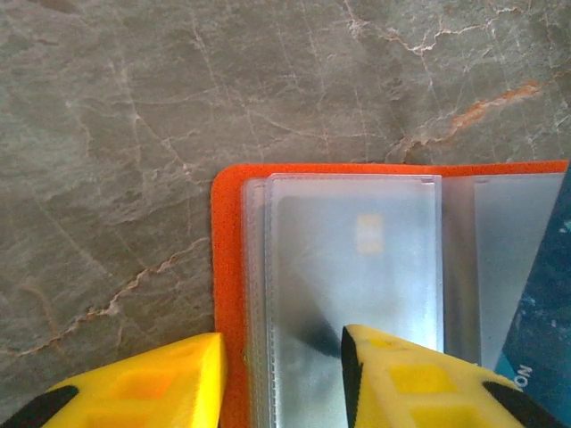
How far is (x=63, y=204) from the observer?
0.267ft

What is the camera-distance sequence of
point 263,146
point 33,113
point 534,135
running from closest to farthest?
point 33,113, point 263,146, point 534,135

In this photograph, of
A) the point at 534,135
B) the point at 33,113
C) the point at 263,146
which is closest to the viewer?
the point at 33,113

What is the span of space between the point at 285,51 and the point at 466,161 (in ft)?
0.253

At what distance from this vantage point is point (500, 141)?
135 millimetres

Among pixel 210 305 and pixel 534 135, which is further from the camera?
pixel 534 135

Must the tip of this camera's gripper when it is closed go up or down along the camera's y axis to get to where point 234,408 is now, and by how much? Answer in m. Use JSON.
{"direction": "down", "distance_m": 0.018}

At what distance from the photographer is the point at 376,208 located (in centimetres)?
10.2

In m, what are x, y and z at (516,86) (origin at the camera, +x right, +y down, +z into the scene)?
(0.094, -0.051, 0.139)

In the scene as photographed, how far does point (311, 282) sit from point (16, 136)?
0.261 feet

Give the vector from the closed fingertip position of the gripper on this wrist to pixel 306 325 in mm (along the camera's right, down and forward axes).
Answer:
(6, -4, 4)

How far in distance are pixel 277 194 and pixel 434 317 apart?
2.51 inches

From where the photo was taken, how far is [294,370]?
0.321 feet

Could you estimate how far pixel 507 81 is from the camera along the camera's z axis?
0.137m

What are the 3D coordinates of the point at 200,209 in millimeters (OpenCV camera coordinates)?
(-21, -2, 93)

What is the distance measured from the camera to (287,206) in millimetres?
99

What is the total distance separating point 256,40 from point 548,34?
0.428 ft

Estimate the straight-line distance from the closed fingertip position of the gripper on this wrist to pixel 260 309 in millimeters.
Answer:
11

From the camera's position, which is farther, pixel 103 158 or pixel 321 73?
pixel 321 73

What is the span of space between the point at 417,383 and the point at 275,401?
1.70 inches

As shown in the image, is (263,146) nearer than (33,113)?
No

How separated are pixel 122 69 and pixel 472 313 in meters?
0.122

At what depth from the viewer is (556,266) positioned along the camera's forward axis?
81mm

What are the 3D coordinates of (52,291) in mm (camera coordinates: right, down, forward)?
(-53, 18, 81)

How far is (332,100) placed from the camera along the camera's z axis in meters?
0.108

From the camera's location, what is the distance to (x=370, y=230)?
101 mm

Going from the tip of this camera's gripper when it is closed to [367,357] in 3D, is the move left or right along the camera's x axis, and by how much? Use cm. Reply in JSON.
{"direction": "right", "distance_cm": 1.6}
